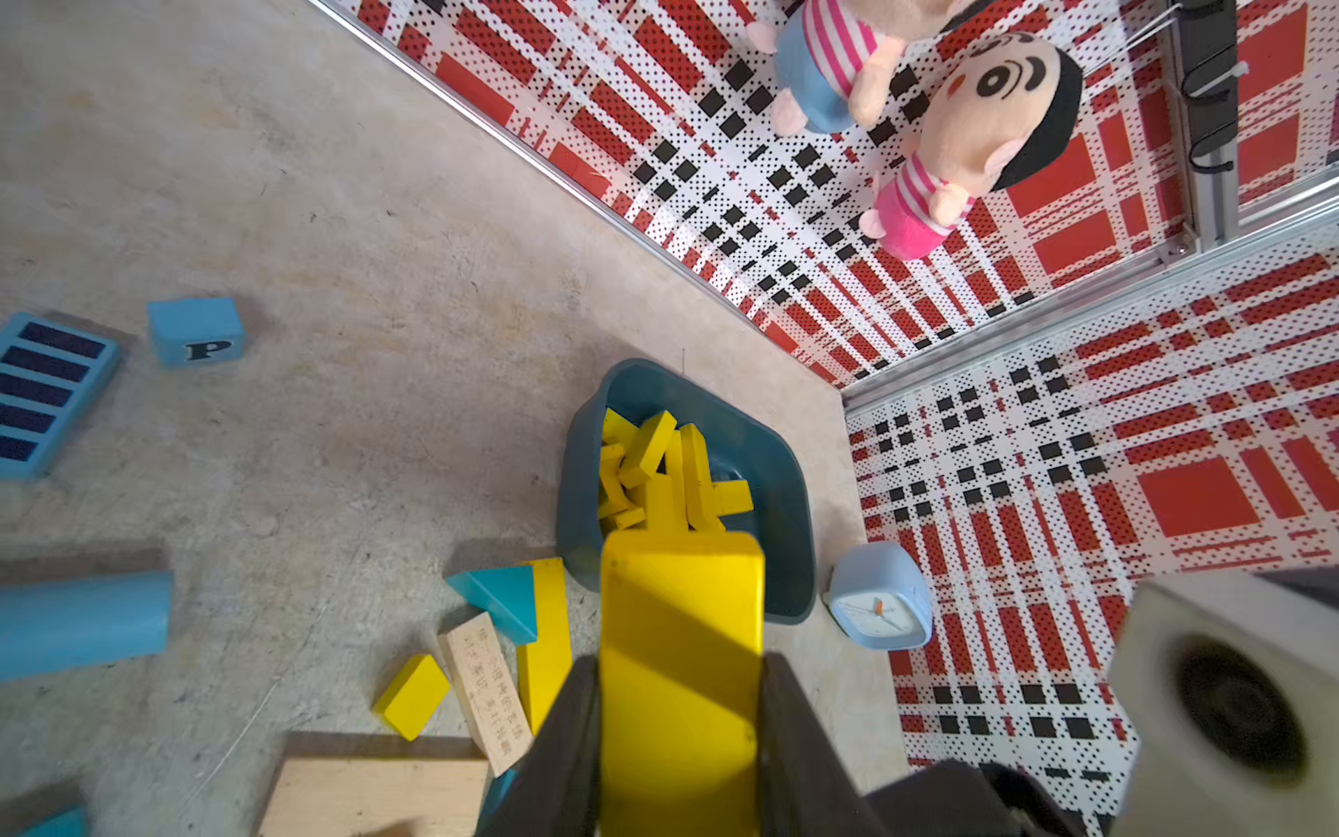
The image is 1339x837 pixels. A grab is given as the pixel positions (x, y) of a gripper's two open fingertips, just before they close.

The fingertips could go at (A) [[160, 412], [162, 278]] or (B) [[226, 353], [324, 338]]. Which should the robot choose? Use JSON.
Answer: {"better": "A", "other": "finger_hits_object"}

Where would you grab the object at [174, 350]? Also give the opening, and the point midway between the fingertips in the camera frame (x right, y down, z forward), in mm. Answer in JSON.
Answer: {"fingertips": [[122, 347], [260, 342]], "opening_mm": 47, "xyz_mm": [-232, -31, 227]}

